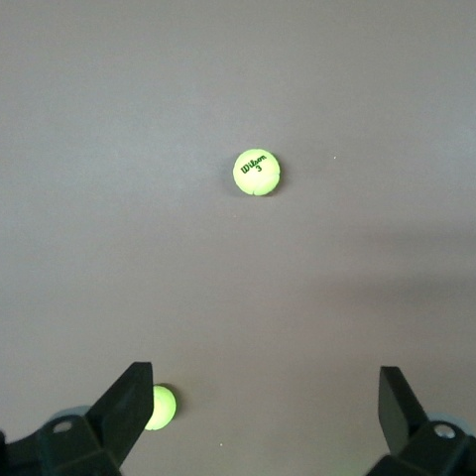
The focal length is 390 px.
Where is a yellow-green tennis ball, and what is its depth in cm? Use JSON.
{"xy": [258, 171], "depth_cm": 55.0}
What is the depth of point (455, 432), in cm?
10.6
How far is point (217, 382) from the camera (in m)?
0.66
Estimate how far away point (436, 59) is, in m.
0.58
